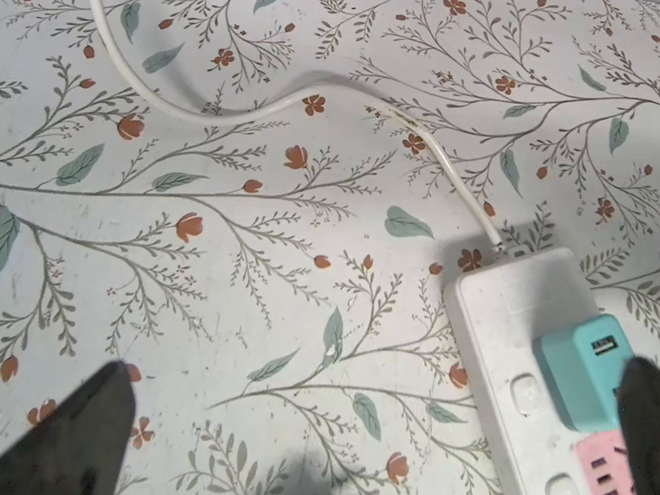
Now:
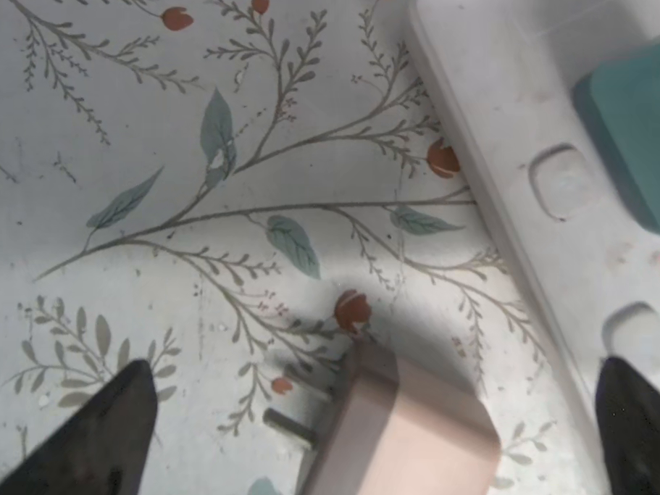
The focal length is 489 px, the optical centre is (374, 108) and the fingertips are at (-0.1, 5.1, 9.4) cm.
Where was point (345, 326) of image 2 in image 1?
[391, 477]
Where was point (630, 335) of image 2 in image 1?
[559, 491]
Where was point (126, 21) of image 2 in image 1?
[294, 257]
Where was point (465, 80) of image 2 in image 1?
[481, 329]
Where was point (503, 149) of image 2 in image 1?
[497, 370]
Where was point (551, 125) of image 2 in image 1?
[522, 361]
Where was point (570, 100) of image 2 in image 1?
[531, 349]
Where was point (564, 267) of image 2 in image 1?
[526, 443]
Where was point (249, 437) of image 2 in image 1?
out of view
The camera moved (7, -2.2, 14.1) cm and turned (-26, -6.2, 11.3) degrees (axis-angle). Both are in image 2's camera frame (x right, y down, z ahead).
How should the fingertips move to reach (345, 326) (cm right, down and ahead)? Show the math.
Same point in image 1: (391, 477)
Lens distortion: small
With the camera's turn undone = (391, 477) rotated by (26, 6.2, -11.3) degrees = (477, 194)
Parallax in x = 477 - 345 = 132 px
Pixels from centre = 477 - 374 = 103 px
Depth = (focal length * move right - pixels from centre * move ahead) / parallax = (489 * 7 - 103 * 14.1) / 132 = (3423 - 1452.3) / 132 = 1970.7 / 132 = 14.9 cm
Right of the camera: about -0.9 cm
Down from the camera: about 6.2 cm
Offset = (right, down, depth) - fingertips = (-0.9, 6.2, 14.9) - (-0.1, 5.1, 9.4) = (-0.8, 1.1, 5.5) cm
Would the fingertips close on that exact spot? no
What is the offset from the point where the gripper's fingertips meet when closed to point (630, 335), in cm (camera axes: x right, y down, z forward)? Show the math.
Same point in image 1: (559, 491)
Lens distortion: small, but non-square pixels can throw off triangulation
Depth by eye: about 12.2 cm
Right of the camera: about 6.4 cm
Down from the camera: about 5.3 cm
Offset = (right, down, depth) - fingertips = (6.4, 5.3, 12.2) - (-0.1, 5.1, 9.4) = (6.5, 0.2, 2.8) cm
Would the fingertips close on that exact spot? no
